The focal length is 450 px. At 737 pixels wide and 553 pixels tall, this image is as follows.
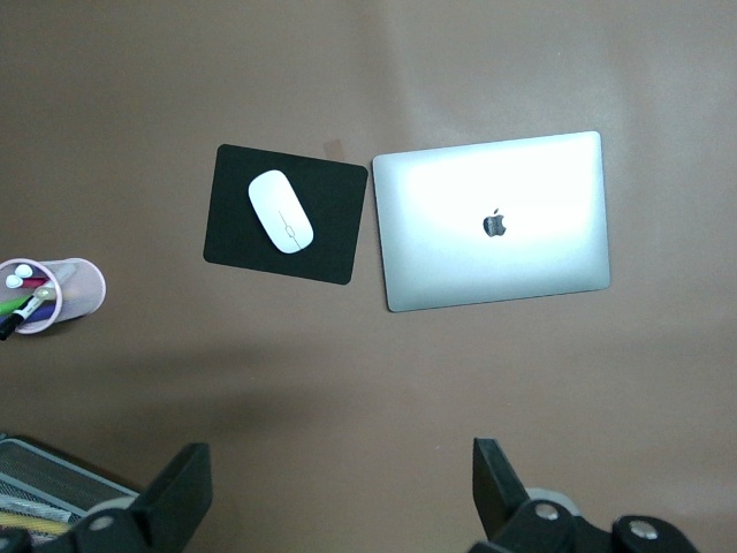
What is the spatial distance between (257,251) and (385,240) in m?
0.175

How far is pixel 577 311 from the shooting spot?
2.000 ft

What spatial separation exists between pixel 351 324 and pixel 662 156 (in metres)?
0.474

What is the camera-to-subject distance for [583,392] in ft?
2.030

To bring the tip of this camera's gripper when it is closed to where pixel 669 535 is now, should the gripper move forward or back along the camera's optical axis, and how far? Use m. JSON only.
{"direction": "back", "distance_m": 0.072}

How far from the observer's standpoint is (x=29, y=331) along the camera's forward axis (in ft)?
1.754

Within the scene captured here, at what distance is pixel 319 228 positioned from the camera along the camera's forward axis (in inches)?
23.85

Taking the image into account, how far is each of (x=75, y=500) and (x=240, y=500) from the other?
0.206 meters

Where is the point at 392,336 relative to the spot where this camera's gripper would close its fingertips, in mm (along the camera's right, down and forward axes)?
(38, 15, 454)

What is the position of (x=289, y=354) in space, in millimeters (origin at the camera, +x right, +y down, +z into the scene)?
(-115, 102, 623)

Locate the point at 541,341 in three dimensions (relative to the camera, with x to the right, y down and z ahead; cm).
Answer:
(23.4, 8.3, 61.4)

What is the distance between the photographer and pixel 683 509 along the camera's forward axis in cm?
62.8

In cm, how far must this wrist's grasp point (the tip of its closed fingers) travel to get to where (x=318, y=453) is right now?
50.9

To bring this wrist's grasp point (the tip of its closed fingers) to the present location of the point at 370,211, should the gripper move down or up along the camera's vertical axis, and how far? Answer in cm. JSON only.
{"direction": "up", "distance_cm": 15.7}

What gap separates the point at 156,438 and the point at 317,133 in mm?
488

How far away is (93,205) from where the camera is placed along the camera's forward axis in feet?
2.004

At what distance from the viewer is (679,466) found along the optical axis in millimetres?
623

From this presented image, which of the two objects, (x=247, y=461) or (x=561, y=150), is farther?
(x=247, y=461)

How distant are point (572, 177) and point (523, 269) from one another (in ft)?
0.447

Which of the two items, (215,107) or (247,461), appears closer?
(215,107)

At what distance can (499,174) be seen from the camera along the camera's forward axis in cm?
59.0

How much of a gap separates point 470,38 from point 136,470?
0.761m

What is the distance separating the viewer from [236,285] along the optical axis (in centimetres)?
61.6

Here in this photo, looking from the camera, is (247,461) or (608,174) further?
(247,461)

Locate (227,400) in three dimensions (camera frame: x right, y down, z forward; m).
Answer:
(-0.205, 0.169, 0.631)
